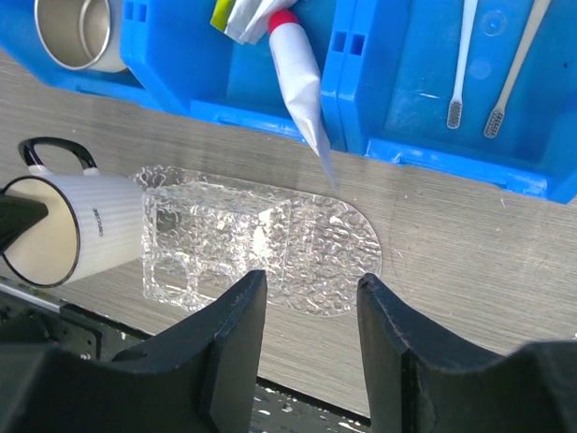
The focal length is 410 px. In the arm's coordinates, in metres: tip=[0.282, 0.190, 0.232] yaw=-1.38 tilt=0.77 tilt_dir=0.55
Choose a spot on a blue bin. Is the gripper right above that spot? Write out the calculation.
Blue bin: at (573, 107)
Going straight down, the gripper lands at: (393, 210)
Gap right in the image ≈ 0.123 m
Gap up in the image ≈ 0.079 m
Image right, in the arm's axes = (cos(yaw), sin(yaw)) = (cos(-1.38), sin(-1.38)) = (0.190, -0.982)
Image up, in the arm's axes = (-sin(yaw), cos(yaw)) = (0.982, 0.190)
Move = gap right * image right + gap up * image up = 0.123 * (0.190, -0.982) + 0.079 * (0.982, 0.190) = (0.101, -0.106) m
New position = tip + move = (0.282, 0.190) + (0.101, -0.106) = (0.383, 0.084) m
Length of the move = sqrt(0.101^2 + (-0.106)^2) = 0.146 m
Lined up (within 0.02 m)? 0.146 >= 0.02, so no
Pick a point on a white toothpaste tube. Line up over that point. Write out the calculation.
White toothpaste tube: at (290, 46)
Going straight down, the gripper lands at: (393, 210)
Gap right in the image ≈ -0.073 m
Gap up in the image ≈ 0.128 m
Image right, in the arm's axes = (cos(yaw), sin(yaw)) = (cos(-1.38), sin(-1.38)) = (0.190, -0.982)
Image up, in the arm's axes = (-sin(yaw), cos(yaw)) = (0.982, 0.190)
Move = gap right * image right + gap up * image up = -0.073 * (0.190, -0.982) + 0.128 * (0.982, 0.190) = (0.112, 0.096) m
New position = tip + move = (0.282, 0.190) + (0.112, 0.096) = (0.394, 0.286) m
Length of the move = sqrt(0.112^2 + 0.096^2) = 0.148 m
Lined up to begin with (within 0.02 m)? 0.148 >= 0.02, so no
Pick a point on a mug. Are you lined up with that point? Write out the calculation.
Mug: at (83, 240)
Going straight down, the gripper lands at: (393, 210)
Gap right in the image ≈ -0.214 m
Gap up in the image ≈ -0.016 m
Image right, in the arm's axes = (cos(yaw), sin(yaw)) = (cos(-1.38), sin(-1.38)) = (0.190, -0.982)
Image up, in the arm's axes = (-sin(yaw), cos(yaw)) = (0.982, 0.190)
Move = gap right * image right + gap up * image up = -0.214 * (0.190, -0.982) + (-0.016) * (0.982, 0.190) = (-0.056, 0.207) m
New position = tip + move = (0.282, 0.190) + (-0.056, 0.207) = (0.226, 0.397) m
Length of the move = sqrt((-0.056)^2 + 0.207^2) = 0.214 m
Lined up (within 0.02 m)? 0.214 >= 0.02, so no
